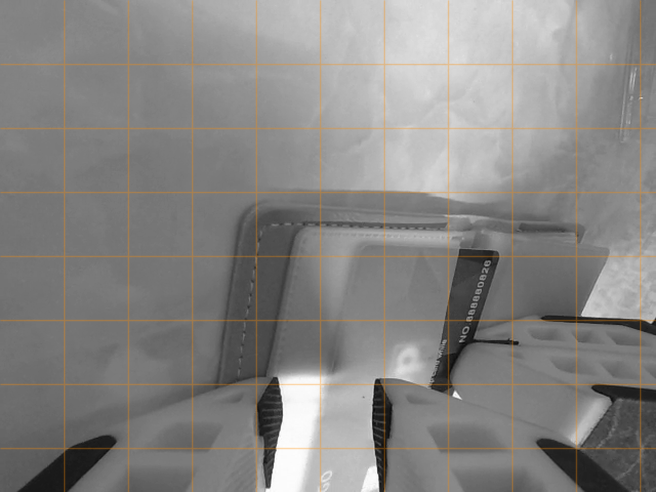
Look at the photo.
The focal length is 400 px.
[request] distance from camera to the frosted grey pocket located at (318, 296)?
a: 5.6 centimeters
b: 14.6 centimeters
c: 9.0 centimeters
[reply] c
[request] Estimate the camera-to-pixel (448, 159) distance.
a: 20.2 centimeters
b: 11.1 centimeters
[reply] b
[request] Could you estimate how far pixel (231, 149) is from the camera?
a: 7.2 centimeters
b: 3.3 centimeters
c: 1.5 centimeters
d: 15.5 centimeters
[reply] a
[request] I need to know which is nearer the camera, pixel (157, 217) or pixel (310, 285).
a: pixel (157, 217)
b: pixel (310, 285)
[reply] a
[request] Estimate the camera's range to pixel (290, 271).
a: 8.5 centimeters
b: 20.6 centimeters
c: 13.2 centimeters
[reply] a
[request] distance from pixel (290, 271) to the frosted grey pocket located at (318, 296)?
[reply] 1.0 centimeters
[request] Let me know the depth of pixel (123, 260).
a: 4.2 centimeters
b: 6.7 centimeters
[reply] b
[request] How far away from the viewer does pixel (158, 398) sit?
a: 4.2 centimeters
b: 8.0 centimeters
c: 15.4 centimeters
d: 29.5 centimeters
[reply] b
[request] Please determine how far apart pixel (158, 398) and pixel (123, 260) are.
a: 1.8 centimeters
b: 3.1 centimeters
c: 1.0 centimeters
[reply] b
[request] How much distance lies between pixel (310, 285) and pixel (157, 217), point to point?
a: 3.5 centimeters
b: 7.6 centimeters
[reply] a
